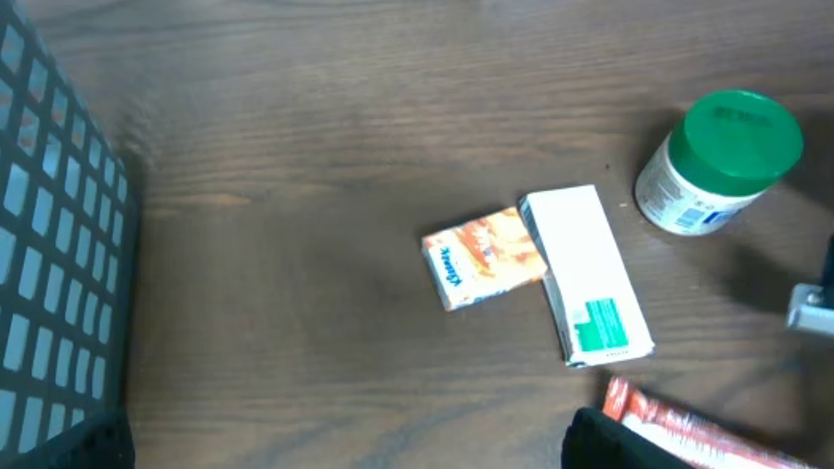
Q: The green cap @ (736, 139) — how wide is it in reality?
A: 63 mm.
Q: Give the 3D distance separating the white box @ (591, 298) and the green cap @ (736, 139).
A: 129 mm.
Q: What does the white box @ (591, 298) measure across?
A: 54 mm.
Q: What is the maximum extent of the white box @ (591, 298)?
A: 124 mm.
